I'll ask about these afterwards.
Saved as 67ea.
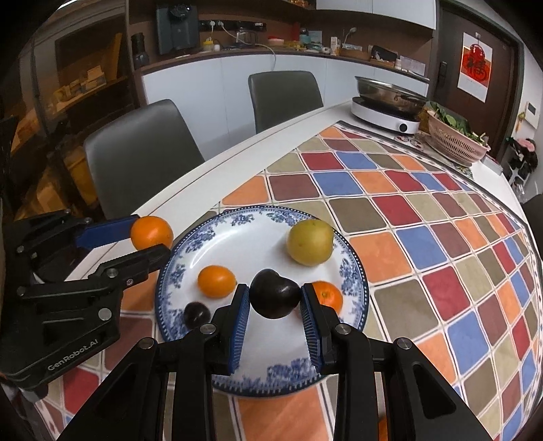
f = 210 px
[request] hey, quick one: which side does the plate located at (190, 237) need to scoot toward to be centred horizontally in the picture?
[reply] right
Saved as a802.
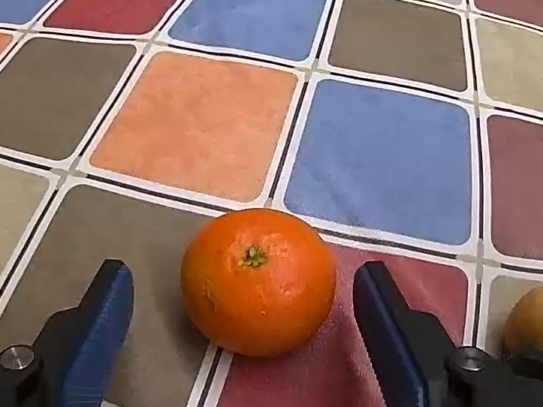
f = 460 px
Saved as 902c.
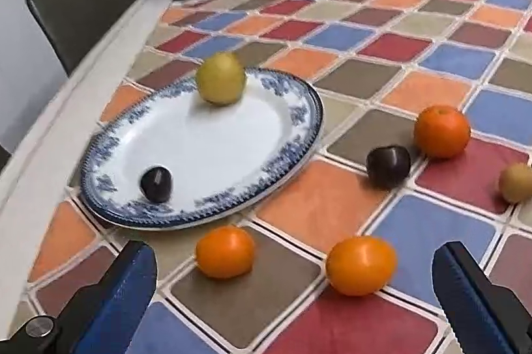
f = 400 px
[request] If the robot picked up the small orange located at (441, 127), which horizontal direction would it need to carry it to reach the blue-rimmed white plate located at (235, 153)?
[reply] left
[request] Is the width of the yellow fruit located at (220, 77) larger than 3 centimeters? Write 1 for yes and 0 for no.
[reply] 1
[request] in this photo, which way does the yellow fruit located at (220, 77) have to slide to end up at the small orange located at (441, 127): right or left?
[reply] right
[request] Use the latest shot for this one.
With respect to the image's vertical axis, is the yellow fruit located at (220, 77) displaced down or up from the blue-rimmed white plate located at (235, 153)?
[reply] up
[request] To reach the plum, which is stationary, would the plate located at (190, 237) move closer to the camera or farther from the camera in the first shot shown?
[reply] closer
